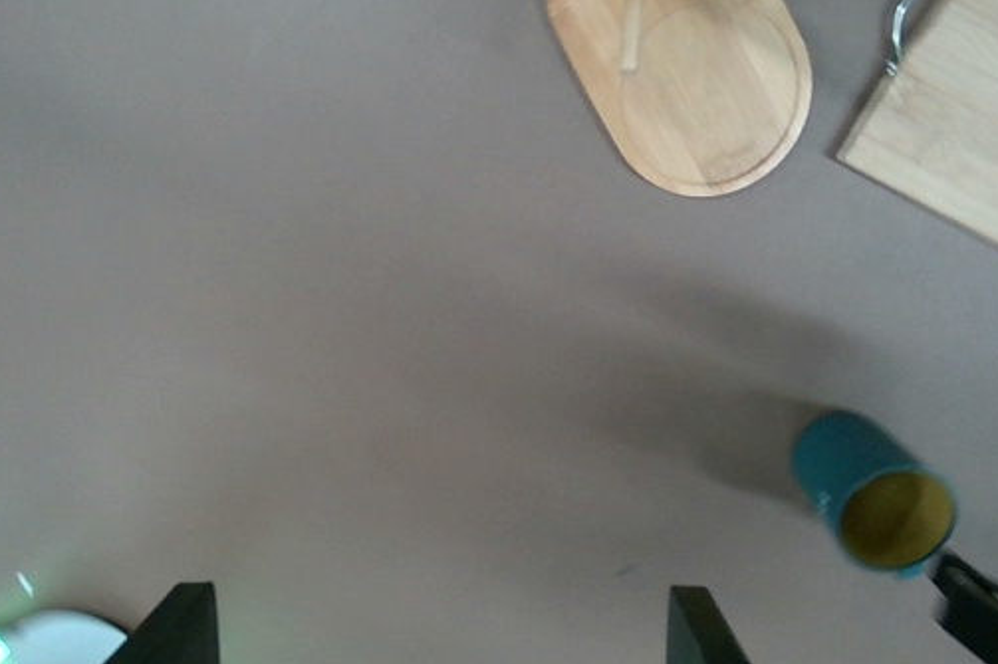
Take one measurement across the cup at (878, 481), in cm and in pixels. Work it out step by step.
Actual size ≈ 7.6 cm
Edges: (834, 534), (905, 449)
Size in the image = √((905 − 834)² + (534 − 449)²) = 111 px
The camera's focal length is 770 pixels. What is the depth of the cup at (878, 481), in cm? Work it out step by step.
Distance from the camera = focal length × actual size ÷ size in the image = 770 × 7.6 ÷ 111 = 52.7 cm
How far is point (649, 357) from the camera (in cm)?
58.6
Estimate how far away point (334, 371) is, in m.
0.60
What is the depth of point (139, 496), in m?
0.64
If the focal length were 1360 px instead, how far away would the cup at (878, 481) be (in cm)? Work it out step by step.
Distance from the camera = focal length × actual size ÷ size in the image = 1360 × 7.6 ÷ 111 = 93.1 cm
